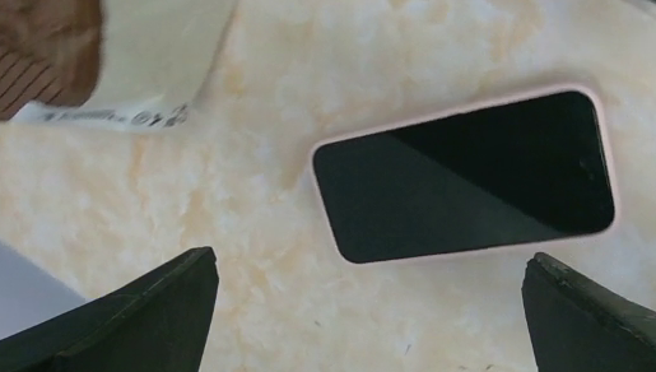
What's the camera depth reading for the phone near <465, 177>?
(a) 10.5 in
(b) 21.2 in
a
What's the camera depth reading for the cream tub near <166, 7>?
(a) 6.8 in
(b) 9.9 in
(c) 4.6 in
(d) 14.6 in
b
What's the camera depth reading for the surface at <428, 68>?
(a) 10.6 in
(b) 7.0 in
a
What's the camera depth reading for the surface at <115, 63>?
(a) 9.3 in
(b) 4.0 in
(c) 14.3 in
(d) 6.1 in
a
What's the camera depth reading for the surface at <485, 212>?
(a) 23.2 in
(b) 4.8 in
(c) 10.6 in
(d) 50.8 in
c
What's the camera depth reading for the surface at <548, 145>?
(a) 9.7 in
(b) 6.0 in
a
